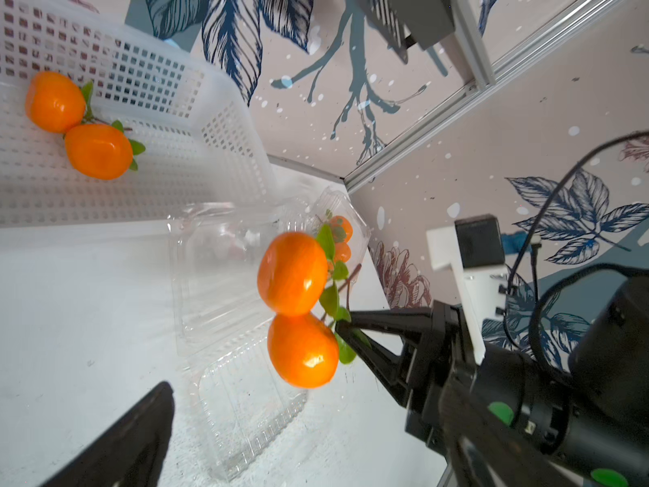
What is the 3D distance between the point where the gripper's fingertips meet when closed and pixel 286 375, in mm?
123

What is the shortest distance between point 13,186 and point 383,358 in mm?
400

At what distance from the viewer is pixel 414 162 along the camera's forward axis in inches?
30.64

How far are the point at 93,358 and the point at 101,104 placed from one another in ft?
1.03

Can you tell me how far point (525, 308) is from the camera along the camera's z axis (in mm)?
606

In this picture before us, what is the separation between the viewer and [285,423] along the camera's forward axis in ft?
1.30

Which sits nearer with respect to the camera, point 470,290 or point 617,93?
point 470,290

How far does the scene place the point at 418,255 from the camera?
76.0 centimetres

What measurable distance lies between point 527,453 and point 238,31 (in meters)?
0.51

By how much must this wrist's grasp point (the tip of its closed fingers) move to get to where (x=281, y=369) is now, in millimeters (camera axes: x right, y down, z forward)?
(-27, 42, 113)

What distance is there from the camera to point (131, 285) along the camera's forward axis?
1.029 ft

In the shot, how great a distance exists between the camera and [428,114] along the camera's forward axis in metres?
0.73

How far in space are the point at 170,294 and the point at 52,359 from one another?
12.2 cm

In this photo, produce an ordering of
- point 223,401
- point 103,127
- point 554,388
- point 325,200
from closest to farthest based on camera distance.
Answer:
point 554,388
point 103,127
point 223,401
point 325,200

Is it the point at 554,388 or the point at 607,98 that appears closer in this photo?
the point at 554,388

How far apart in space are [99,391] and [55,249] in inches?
5.77

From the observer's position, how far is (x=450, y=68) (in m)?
0.61

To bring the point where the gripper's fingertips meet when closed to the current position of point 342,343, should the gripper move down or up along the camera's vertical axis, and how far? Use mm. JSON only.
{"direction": "down", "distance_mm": 37}

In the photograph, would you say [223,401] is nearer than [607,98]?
Yes

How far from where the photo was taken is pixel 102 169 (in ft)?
0.97

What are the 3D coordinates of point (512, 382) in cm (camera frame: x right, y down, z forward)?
(12.4, 8.6, 19.2)

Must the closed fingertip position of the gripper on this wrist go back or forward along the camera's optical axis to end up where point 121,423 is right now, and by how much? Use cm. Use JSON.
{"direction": "back", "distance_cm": 2.5}

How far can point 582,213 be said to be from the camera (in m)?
0.55

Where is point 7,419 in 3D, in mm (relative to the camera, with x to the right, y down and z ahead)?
(-262, 136, 211)

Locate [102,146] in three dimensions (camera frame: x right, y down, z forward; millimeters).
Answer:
(-249, -102, 288)

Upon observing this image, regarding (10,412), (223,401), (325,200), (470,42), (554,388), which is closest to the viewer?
(554,388)

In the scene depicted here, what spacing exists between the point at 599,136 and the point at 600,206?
0.12 meters
